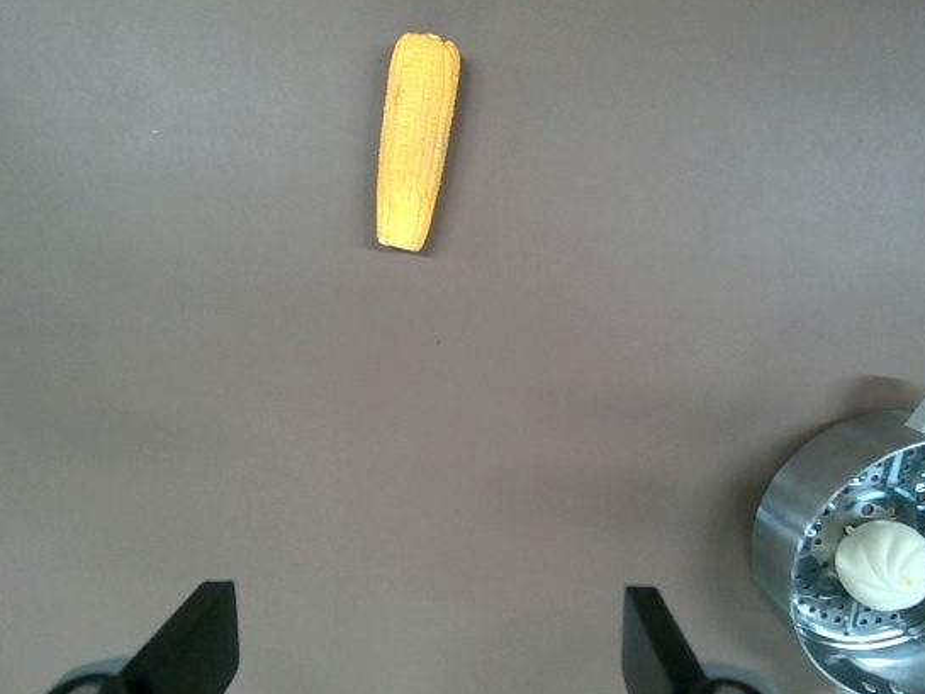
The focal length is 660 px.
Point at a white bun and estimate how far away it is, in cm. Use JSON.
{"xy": [886, 564], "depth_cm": 55.4}
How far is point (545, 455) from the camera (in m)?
0.576
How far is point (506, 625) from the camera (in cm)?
61.1
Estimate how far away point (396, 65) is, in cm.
46.8
